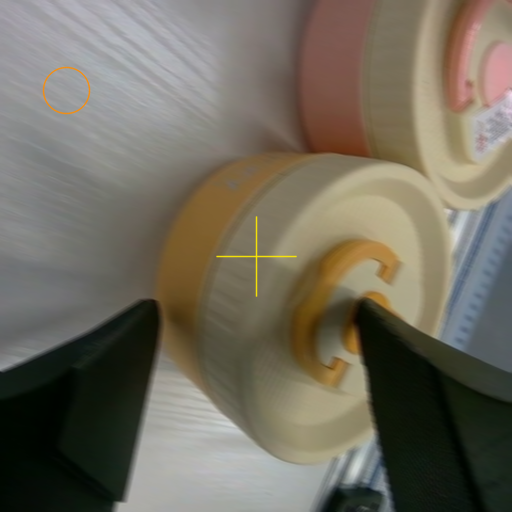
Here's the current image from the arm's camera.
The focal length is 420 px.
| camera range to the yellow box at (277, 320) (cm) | 12.8 |
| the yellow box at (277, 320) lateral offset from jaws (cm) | right: 0.8 |
